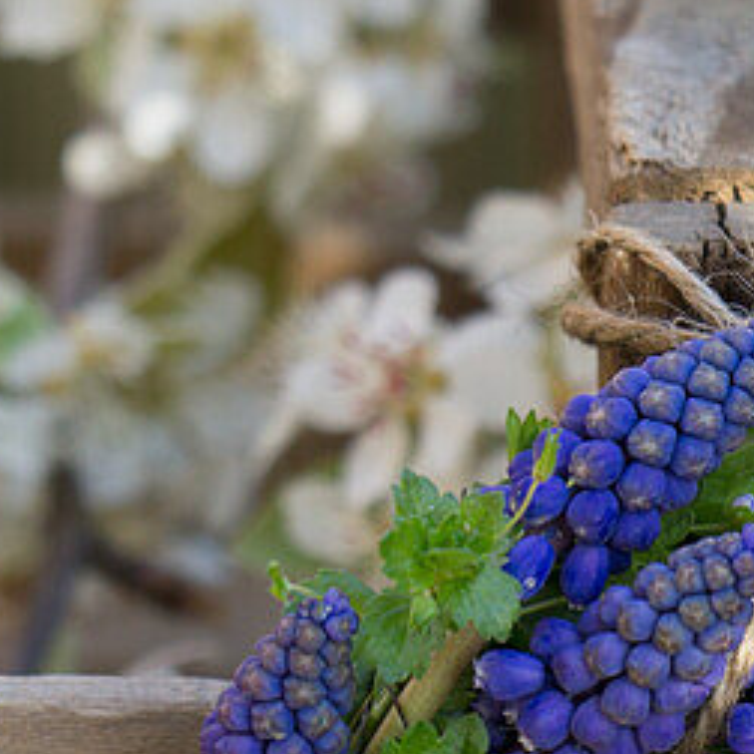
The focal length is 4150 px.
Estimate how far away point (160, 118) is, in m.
0.704
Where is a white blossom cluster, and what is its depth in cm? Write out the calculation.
Pixel: (420, 369)
Edge pixels: (282, 516), (584, 201)
Size in pixels = √((584 − 282)² + (516 − 201)²) = 436 px
Physical size ≈ 6.4 cm
Depth = focal length × physical size ÷ size in pixels = 4150 × 6.4 ÷ 436 = 60.9 cm
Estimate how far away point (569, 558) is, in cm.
43.0
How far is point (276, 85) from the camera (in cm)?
71.0
